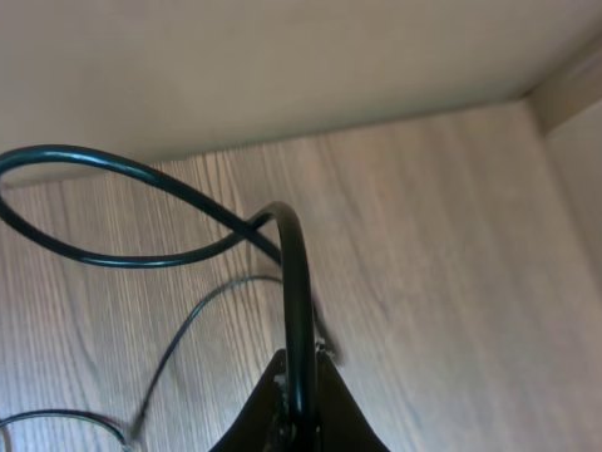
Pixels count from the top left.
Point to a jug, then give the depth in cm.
Not in frame.
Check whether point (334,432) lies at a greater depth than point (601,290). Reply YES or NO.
NO.
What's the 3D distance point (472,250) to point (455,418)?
~18.0cm.
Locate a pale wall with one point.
(281,63)
